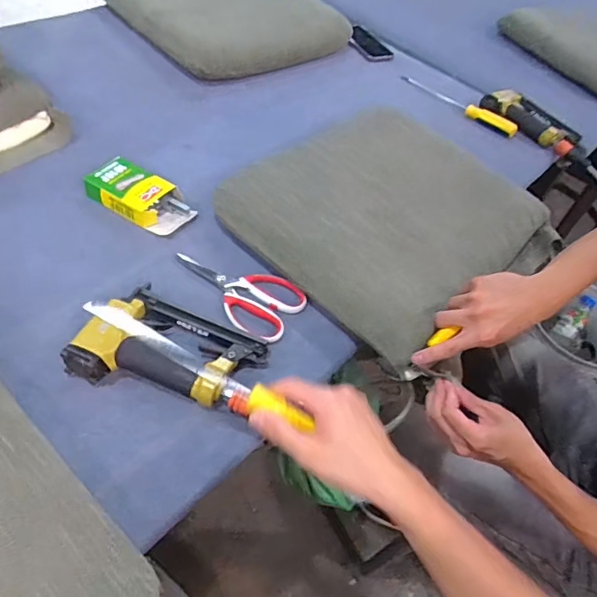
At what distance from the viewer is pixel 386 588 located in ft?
3.66

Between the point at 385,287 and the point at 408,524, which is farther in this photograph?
the point at 385,287

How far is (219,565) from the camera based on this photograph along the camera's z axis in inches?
44.00

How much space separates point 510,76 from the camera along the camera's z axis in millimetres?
1530

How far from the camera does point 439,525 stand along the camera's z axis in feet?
1.31

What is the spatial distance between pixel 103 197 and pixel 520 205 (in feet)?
2.17

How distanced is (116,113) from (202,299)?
1.485ft

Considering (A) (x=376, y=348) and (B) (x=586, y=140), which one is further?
(B) (x=586, y=140)

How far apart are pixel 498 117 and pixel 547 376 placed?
562mm

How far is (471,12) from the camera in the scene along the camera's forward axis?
1.65 meters

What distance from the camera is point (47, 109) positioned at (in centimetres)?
80.7

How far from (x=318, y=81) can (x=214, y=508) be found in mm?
1004

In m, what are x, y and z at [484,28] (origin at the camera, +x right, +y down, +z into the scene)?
(0.610, -0.890, 1.602)

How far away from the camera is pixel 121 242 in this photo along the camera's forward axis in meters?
0.68

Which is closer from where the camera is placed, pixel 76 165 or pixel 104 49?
pixel 76 165

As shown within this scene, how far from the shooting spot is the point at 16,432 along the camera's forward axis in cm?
44.9

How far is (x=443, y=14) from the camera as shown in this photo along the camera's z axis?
1.68 meters

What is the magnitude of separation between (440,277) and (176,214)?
39.1 centimetres

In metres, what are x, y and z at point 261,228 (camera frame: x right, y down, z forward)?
(-0.051, -0.096, 0.663)

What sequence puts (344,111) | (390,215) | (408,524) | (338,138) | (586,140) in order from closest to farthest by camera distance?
(408,524) → (390,215) → (338,138) → (344,111) → (586,140)

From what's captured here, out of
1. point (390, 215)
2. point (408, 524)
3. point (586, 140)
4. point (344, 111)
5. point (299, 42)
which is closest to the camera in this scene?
point (408, 524)

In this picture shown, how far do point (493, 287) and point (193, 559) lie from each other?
3.079 feet

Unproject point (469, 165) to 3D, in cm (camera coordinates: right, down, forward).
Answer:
(28.3, -22.1, 80.6)
